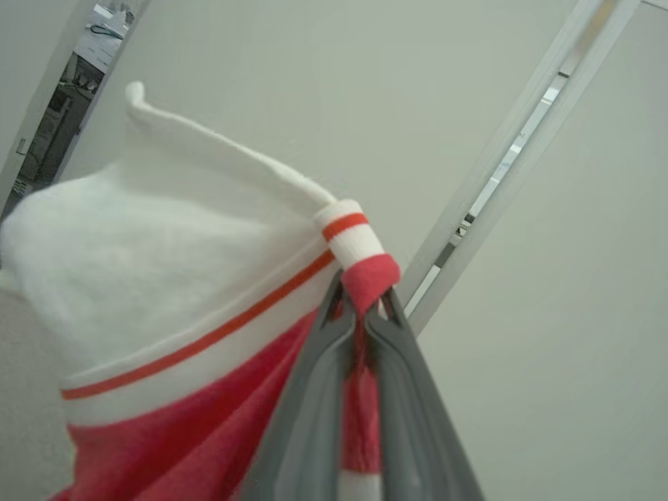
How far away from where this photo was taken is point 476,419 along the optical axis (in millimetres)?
567

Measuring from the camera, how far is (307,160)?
0.708m

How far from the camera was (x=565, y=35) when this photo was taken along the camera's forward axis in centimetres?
54.0

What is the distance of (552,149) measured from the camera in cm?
56.0

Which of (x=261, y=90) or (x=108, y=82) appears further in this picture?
(x=108, y=82)

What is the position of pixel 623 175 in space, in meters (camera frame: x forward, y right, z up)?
(0.522, 0.464, 0.120)

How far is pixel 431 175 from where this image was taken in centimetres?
62.0

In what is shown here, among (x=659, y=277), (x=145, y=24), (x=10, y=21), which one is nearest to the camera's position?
(x=659, y=277)

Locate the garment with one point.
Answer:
(181, 292)

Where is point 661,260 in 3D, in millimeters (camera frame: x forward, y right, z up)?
(497, 503, -16)

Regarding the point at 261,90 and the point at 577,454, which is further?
the point at 261,90

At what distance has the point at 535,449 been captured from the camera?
0.533 meters

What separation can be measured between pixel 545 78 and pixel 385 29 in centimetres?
31.0

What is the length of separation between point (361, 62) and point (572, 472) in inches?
31.69

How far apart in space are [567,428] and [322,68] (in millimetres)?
786

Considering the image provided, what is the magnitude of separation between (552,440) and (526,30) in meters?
0.688

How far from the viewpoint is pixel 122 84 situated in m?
0.900

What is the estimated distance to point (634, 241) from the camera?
511 millimetres
